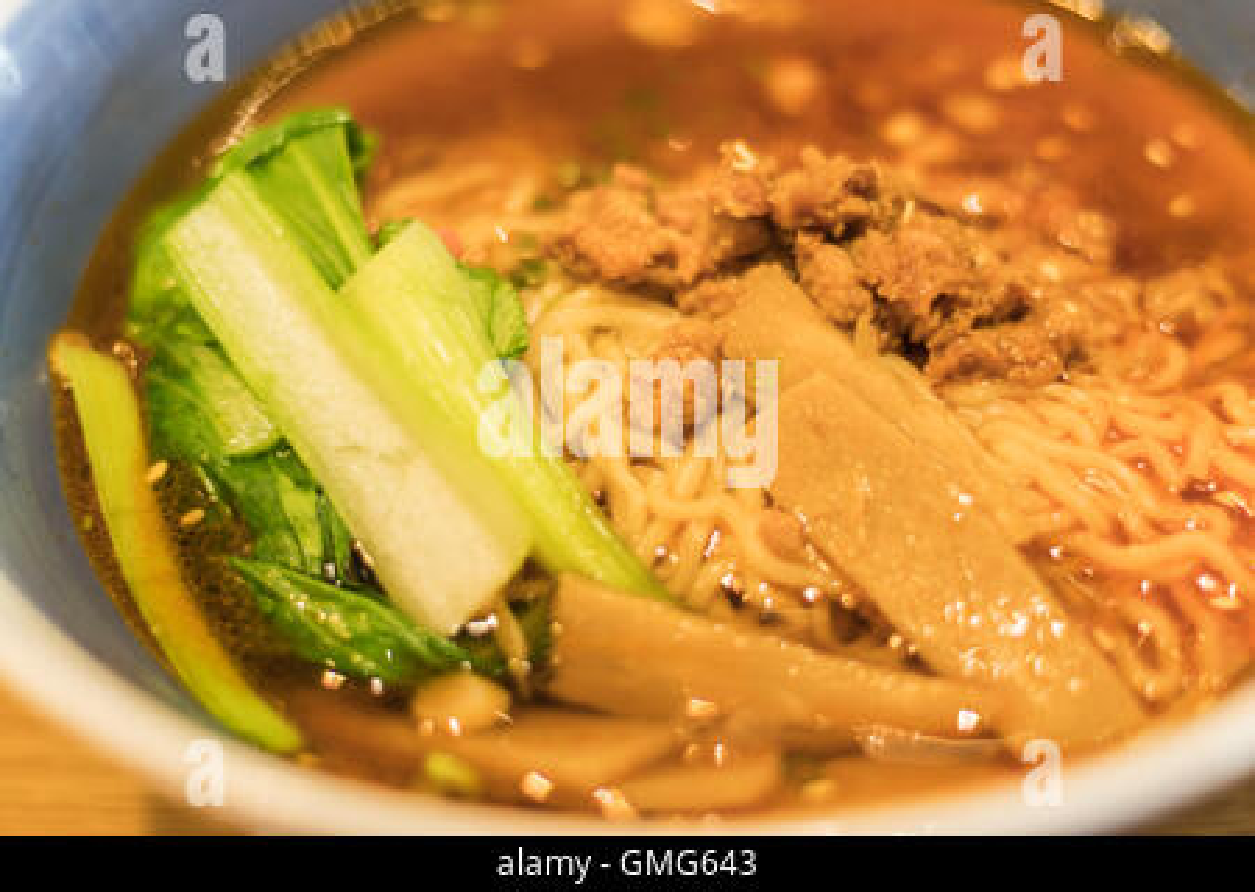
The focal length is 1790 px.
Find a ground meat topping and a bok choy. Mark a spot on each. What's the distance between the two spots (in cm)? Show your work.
Ground meat topping: pixel (891, 260), depth ≈ 24.4 cm
Bok choy: pixel (355, 383), depth ≈ 23.1 cm
Offset across the image ≈ 7.3 cm
Depth offset = 24.4 - 23.1 = 1.3 cm
Straight-line distance = √(offset across the image² + depth offset²) = √(7.3² + 1.3²) = 7.4 cm
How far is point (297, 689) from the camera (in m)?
0.22
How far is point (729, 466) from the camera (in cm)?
23.9
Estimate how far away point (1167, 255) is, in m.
0.26
